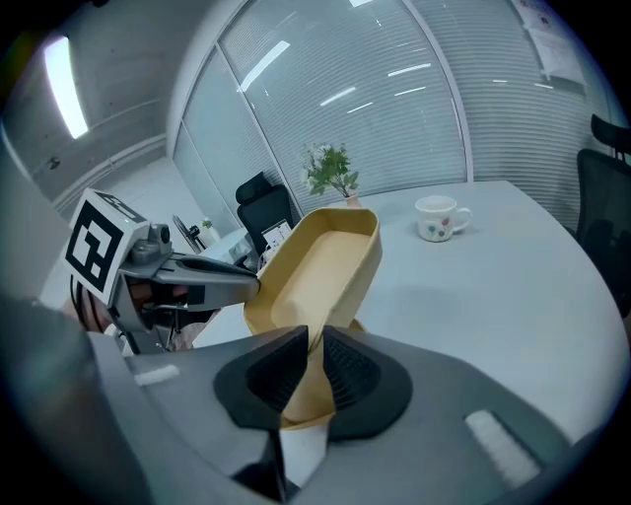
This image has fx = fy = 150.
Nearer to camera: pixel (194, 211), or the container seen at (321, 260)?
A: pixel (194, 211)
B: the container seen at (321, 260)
B
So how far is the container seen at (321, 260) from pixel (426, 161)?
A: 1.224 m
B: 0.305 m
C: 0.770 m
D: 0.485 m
C
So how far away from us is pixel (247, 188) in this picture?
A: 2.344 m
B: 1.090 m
B
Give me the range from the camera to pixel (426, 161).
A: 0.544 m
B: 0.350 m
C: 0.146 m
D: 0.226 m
A
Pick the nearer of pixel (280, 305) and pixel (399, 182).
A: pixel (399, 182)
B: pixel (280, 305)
B
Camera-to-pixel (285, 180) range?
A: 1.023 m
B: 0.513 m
A
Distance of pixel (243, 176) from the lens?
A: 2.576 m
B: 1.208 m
B
